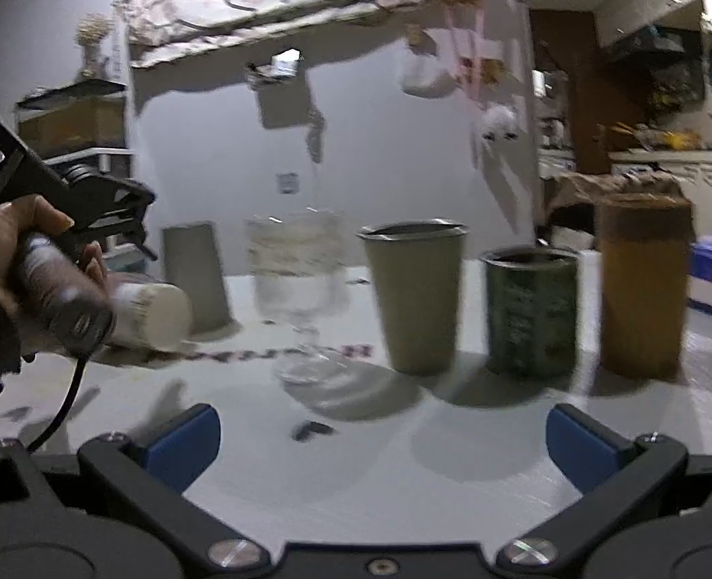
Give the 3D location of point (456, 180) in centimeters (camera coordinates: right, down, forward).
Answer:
(26.0, -28.3, 127.5)

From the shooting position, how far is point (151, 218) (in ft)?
4.551

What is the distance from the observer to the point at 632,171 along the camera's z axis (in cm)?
262.4

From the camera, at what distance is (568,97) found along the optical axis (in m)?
3.027

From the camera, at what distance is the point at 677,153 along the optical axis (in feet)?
6.871

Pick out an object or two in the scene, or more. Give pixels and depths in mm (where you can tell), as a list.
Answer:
- green can (530, 311): 316 mm
- tall brown cup (642, 284): 289 mm
- stemmed glass (299, 301)
- upright grey tumbler (418, 297): 348 mm

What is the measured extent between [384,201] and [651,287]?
1054mm

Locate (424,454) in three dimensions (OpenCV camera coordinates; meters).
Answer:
(0.036, 0.089, 0.259)

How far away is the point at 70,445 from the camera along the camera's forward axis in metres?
0.287

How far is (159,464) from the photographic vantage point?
102 mm

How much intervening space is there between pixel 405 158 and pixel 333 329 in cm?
88.9

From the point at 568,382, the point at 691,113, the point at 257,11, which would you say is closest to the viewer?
the point at 568,382

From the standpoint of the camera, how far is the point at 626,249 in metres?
0.291

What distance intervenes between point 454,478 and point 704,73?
3106 mm

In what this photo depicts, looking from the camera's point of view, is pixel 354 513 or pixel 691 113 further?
pixel 691 113

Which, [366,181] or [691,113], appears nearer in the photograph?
[366,181]

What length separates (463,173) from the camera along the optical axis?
1269mm

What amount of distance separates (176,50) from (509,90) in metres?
0.905
